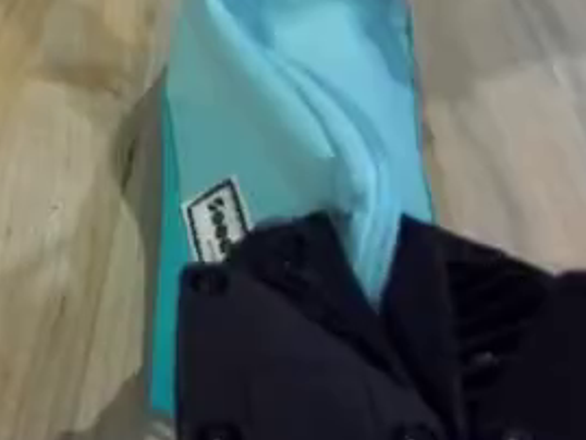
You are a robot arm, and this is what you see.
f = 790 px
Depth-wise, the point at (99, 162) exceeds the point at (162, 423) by 5.6 cm.
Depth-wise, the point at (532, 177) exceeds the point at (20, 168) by 12.5 cm.
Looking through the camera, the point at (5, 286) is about 23.1 cm away.
